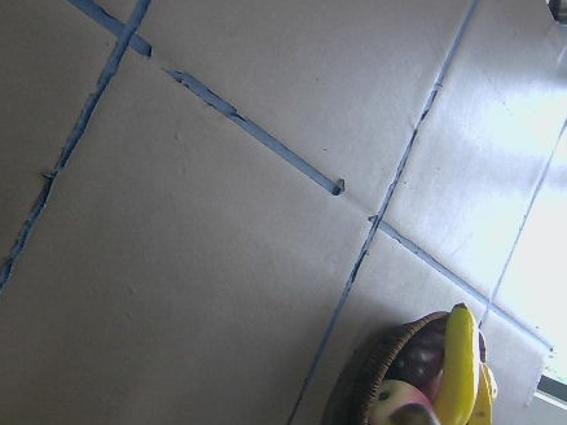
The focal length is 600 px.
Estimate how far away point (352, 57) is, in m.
0.585
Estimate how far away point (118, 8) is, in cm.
40.8
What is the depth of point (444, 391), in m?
0.704
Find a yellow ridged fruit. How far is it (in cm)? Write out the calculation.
Location: (455, 402)
Endpoints: (444, 369), (477, 374)
Apparent span = sqrt((477 - 444)^2 + (374 - 369)^2) = 33 px
Actual span: about 3.8 cm
Depth = focal length * actual span / apparent span = 600 * 3.8 / 33 = 69.1 cm
